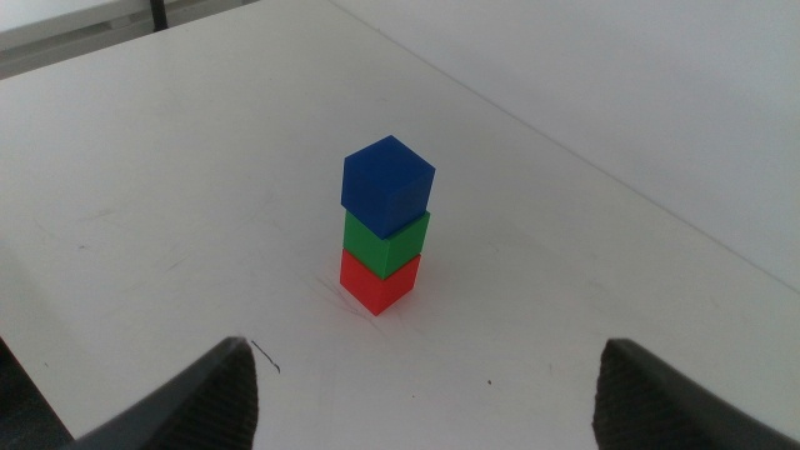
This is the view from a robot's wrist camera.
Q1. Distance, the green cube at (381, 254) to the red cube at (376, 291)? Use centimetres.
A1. Roughly 5.0 cm.

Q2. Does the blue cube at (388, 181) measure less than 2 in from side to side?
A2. No.

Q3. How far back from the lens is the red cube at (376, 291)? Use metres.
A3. 0.488 m or so.

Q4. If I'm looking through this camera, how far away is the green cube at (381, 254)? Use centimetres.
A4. Somewhere near 45.3 cm.

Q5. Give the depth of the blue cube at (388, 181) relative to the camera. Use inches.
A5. Approximately 16.3 in.

